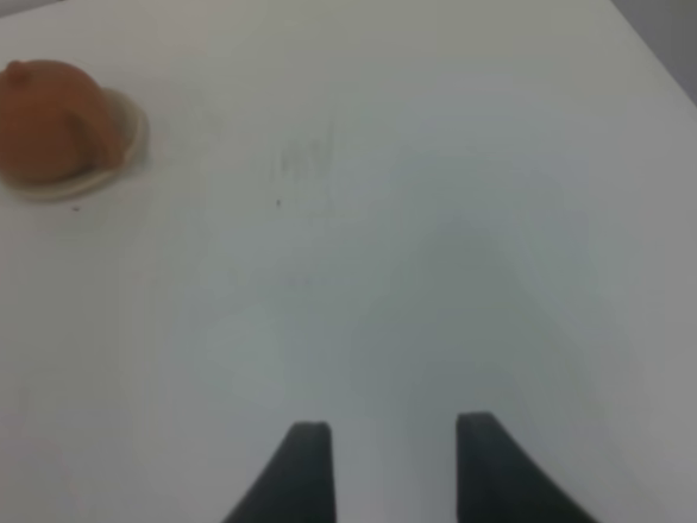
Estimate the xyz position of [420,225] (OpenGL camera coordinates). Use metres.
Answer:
(0.045, 0.023, -0.450)

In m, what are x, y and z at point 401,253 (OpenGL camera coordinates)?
(0.032, 0.005, -0.438)

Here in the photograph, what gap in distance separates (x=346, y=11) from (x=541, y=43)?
0.168 metres

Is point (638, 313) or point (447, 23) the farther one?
point (447, 23)

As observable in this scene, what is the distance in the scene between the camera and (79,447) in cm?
39.4

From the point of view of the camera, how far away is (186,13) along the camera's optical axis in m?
0.645

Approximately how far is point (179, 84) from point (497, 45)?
0.827ft

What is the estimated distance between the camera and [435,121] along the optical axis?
0.506m

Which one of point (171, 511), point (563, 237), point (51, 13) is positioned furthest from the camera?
point (51, 13)

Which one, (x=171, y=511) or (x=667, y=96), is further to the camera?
(x=667, y=96)

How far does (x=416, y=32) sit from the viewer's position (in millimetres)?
572

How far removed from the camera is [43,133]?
477 millimetres

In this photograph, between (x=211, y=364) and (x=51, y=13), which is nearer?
(x=211, y=364)

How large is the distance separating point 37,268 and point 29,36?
0.965 ft

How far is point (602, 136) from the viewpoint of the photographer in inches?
18.54

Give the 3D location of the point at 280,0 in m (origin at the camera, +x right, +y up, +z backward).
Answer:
(-0.060, 0.228, -0.634)

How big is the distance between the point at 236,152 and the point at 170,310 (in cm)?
13.7

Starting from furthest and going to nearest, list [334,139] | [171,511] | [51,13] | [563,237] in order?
[51,13] → [334,139] → [563,237] → [171,511]

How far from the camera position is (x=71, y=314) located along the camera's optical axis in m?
0.453

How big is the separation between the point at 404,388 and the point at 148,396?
145 mm

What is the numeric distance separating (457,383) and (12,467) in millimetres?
245

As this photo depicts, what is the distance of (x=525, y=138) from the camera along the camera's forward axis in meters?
0.481

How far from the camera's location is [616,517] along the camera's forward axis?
0.327m
